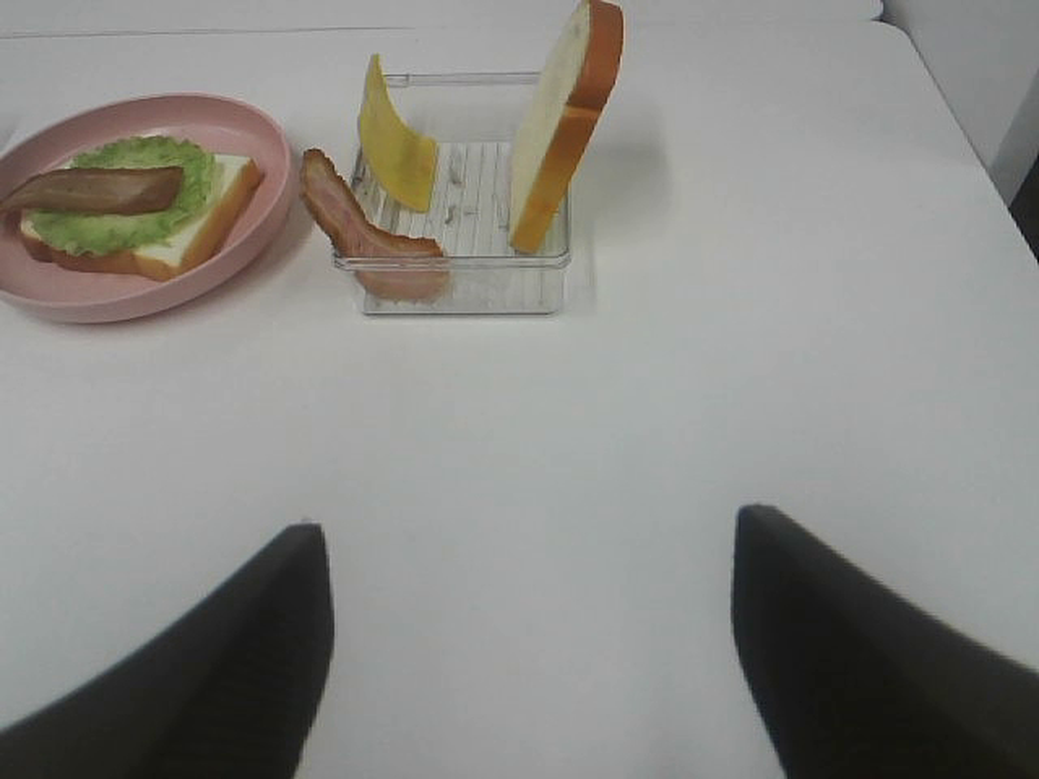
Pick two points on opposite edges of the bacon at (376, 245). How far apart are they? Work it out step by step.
True size ≈ 9.3 cm
Edges: (302, 187), (438, 295)
Size in the image = √((438 − 302)² + (295 − 187)²) = 174 px
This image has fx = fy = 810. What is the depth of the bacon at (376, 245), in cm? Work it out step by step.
Depth = focal length × true size ÷ size in the image = 810 × 9.3 ÷ 174 = 43.3 cm
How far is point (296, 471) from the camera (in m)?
0.410
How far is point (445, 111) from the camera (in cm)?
57.0
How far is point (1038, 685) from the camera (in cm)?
7.4
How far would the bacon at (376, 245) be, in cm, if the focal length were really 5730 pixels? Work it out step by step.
Depth = focal length × true size ÷ size in the image = 5730 × 9.3 ÷ 174 = 306.3 cm
